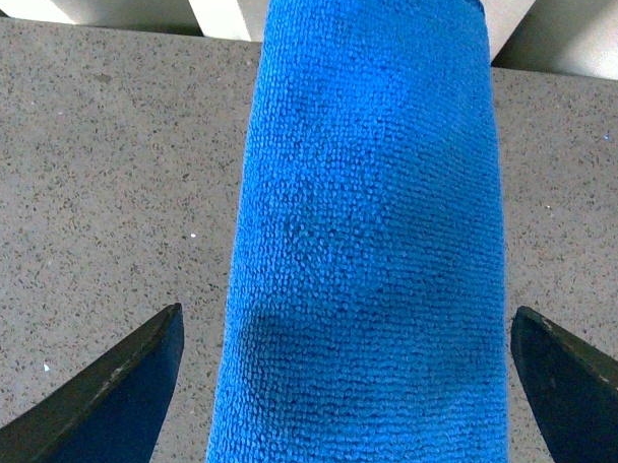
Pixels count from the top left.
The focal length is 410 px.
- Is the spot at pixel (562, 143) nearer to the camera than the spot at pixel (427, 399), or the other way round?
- the spot at pixel (427, 399)
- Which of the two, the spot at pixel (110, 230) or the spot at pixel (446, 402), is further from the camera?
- the spot at pixel (110, 230)
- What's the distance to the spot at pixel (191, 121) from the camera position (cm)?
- 29.5 centimetres
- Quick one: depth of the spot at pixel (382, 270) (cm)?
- 10.5 centimetres
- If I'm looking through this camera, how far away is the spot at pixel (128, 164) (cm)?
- 28.9 centimetres
